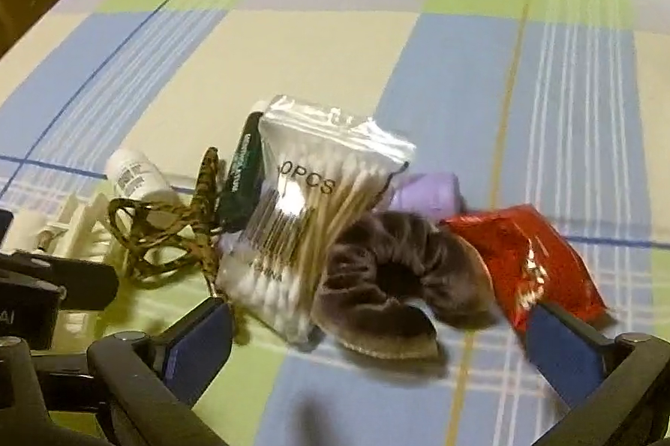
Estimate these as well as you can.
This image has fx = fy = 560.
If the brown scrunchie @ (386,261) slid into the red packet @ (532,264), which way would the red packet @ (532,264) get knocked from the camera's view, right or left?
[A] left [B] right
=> B
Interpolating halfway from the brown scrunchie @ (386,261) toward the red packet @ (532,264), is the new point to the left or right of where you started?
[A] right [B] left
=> A
